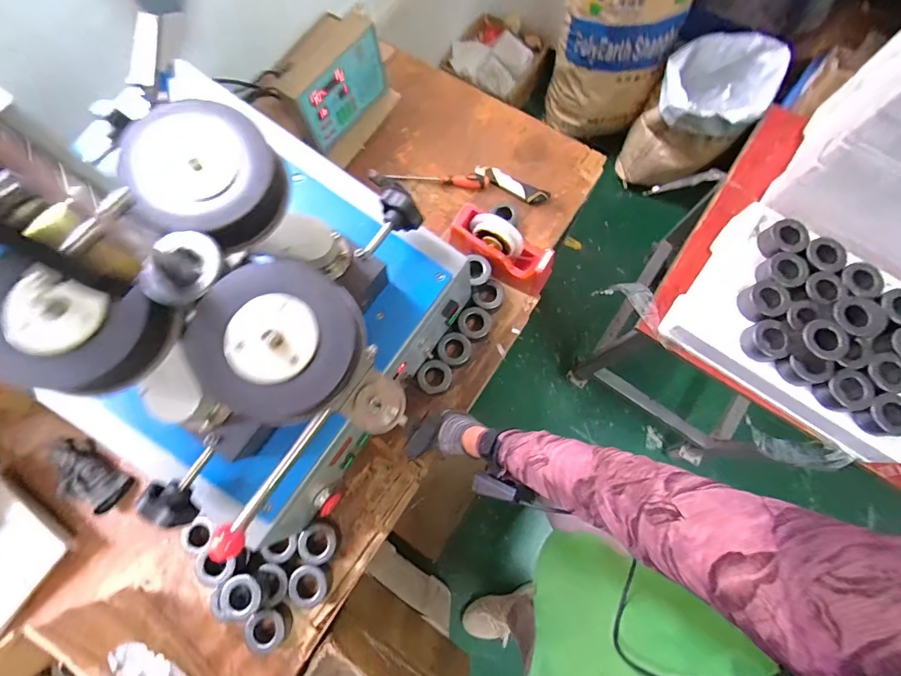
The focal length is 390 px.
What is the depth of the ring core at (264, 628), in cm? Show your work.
Edges: (267, 608), (267, 653)
Real size ~ 7.1 cm
Size in the image = 653 - 608 = 45 px
Depth = focal length * real size / size in the image = 390 * 7.1 / 45 = 61.5 cm
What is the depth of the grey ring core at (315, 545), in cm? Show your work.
Edges: (318, 520), (318, 565)
Real size ~ 7.6 cm
Size in the image = 565 - 520 = 45 px
Depth = focal length * real size / size in the image = 390 * 7.6 / 45 = 65.9 cm
